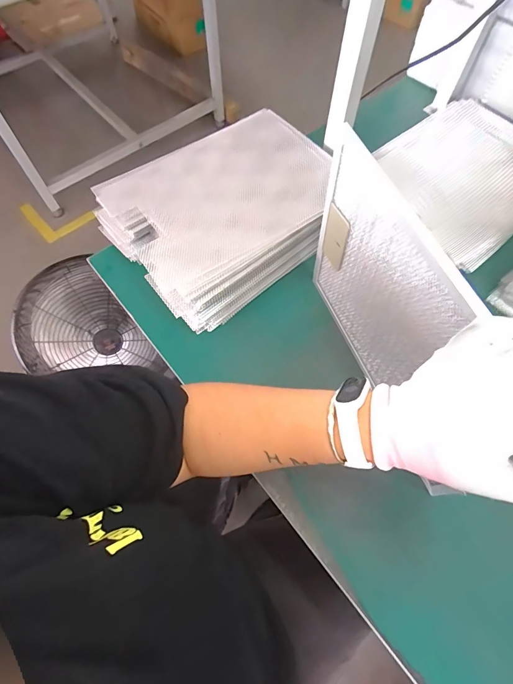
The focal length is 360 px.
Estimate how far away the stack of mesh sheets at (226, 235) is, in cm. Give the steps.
Edge pixels: (147, 282), (322, 148)
Actual span ~ 35.7 cm
Span in the image = sqrt((322 - 147)**2 + (282 - 148)**2) = 220 px
Distance from the camera = focal length * actual span / span in the image = 360 * 35.7 / 220 = 58.4 cm
